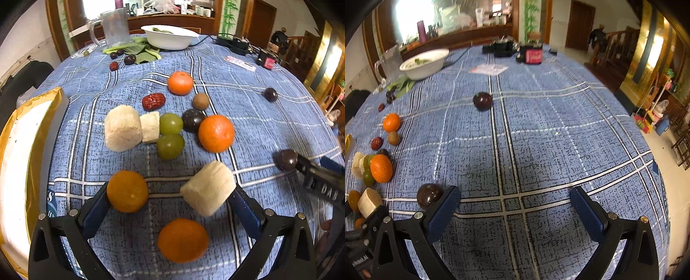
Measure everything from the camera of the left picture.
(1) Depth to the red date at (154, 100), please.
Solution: Approx. 0.151 metres
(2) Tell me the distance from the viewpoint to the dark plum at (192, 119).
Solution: Approx. 0.131 metres
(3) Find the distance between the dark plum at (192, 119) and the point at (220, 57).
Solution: Approx. 0.265 metres
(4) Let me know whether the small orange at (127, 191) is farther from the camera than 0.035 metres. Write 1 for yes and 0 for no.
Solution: 1
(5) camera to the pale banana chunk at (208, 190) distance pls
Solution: Approx. 0.085 metres
